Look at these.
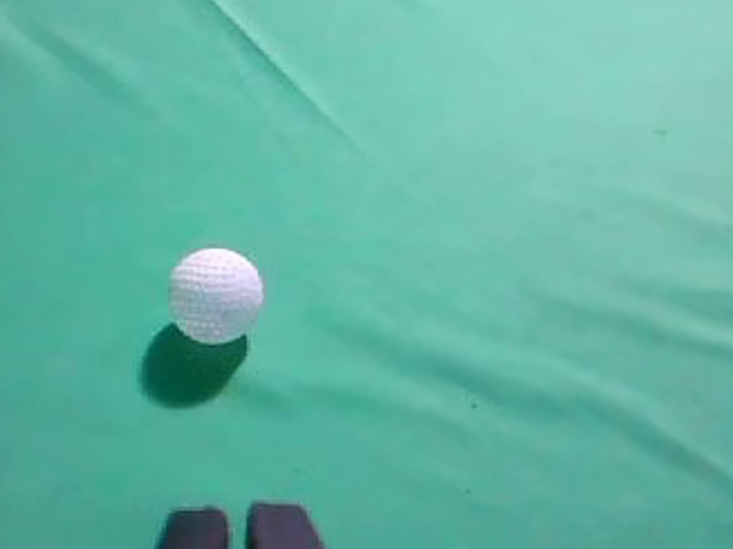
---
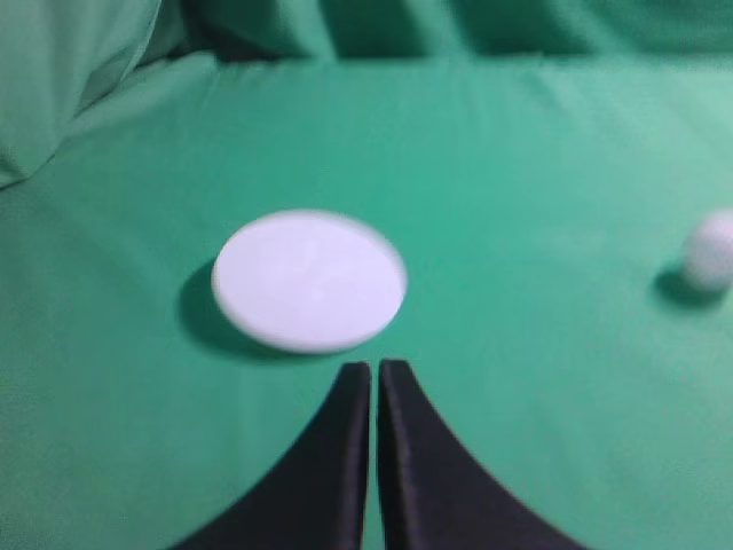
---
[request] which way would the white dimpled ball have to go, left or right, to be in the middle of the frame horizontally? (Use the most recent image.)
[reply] Left
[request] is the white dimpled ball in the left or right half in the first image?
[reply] Left
